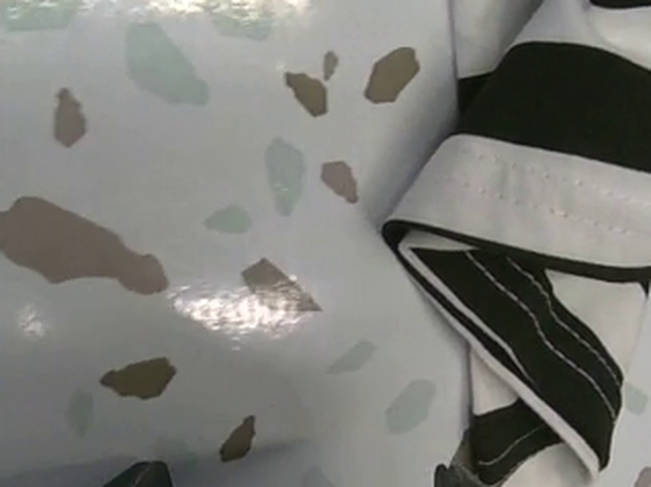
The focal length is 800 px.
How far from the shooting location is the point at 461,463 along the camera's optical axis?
0.619 feet

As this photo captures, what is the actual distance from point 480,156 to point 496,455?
75 mm

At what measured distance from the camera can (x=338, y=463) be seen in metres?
0.170

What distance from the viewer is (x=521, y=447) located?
189mm

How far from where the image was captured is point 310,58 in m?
0.152

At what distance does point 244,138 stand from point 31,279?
0.146 feet

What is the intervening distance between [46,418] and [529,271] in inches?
4.12

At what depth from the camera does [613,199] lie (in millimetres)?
156

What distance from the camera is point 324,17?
15.2 centimetres

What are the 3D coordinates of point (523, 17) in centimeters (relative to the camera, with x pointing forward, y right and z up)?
(17.5, 4.2, 4.7)

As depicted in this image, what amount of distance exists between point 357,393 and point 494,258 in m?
0.041

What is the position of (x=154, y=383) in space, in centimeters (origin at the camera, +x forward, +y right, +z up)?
(14.5, -3.1, -2.6)

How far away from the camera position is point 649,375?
22.0cm

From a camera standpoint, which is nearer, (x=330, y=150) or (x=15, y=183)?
(x=15, y=183)

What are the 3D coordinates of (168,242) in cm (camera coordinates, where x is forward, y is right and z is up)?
(14.3, -2.8, 0.0)

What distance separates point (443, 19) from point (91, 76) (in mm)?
72

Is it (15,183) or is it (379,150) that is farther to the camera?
(379,150)

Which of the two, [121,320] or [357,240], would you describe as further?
[357,240]

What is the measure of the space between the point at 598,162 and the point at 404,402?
0.214 ft

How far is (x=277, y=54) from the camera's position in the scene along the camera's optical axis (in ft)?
0.486

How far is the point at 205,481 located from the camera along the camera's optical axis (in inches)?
6.05
